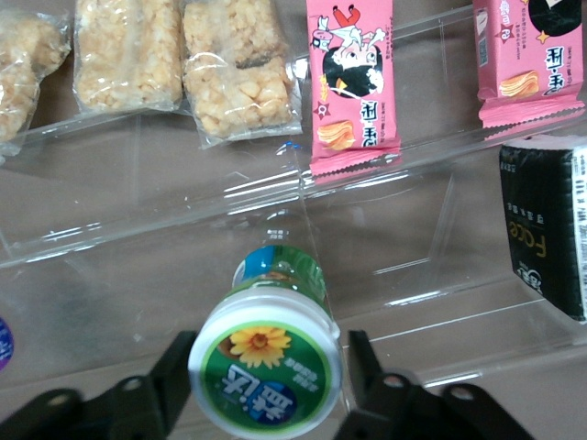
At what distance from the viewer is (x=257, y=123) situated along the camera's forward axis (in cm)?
22.1

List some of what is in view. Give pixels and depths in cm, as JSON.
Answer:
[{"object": "gum bottle", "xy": [267, 371], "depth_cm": 12.2}]

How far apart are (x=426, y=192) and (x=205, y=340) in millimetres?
213

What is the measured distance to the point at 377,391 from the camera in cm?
9.8

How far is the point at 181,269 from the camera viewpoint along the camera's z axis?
29.1 centimetres

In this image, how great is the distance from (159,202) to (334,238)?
0.143m

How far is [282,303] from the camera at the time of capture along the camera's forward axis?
0.121 metres

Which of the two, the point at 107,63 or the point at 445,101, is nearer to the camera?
the point at 107,63

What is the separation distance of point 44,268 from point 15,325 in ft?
0.204

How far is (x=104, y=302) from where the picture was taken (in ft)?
0.977

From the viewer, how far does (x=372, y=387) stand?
0.103 meters

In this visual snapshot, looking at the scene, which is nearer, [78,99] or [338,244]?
[78,99]

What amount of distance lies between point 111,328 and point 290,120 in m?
0.235

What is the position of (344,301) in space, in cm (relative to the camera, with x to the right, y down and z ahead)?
(3.9, 6.7, 29.4)

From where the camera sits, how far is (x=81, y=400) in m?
0.104

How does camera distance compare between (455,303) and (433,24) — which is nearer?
(433,24)

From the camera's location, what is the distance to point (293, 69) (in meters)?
0.235

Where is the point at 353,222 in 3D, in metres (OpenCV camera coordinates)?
(0.044, 0.001, 0.281)
